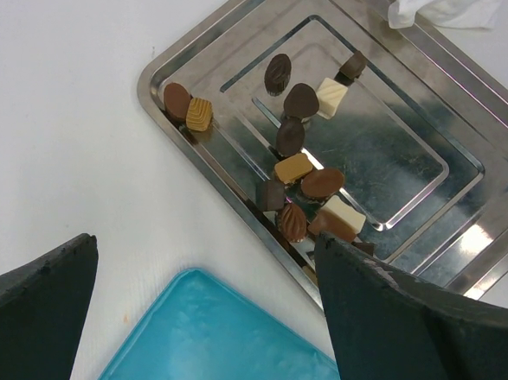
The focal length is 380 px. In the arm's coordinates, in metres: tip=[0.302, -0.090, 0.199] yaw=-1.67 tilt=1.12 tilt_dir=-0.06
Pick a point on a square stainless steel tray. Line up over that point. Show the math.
Square stainless steel tray: at (452, 159)
Going straight down, the gripper lands at: (224, 263)
Offset right in the picture ≈ 0.206 m
Offset up in the picture ≈ 0.090 m
Picture right, in the arm's axes = (cos(yaw), sin(yaw)) = (cos(-1.67), sin(-1.67)) = (-0.099, -0.995)
Picture up, in the arm's axes = (-sin(yaw), cos(yaw)) = (0.995, -0.099)
Move = offset right × picture right + offset up × picture up = 0.206 × (-0.099, -0.995) + 0.090 × (0.995, -0.099) = (0.069, -0.214) m
Goal = tip + move = (0.302, -0.090) + (0.069, -0.214) = (0.371, -0.304) m
Distance to move = √(0.069² + (-0.214)²) = 0.225 m
Lined up already (within 0.02 m)? 0.225 ≥ 0.02, so no
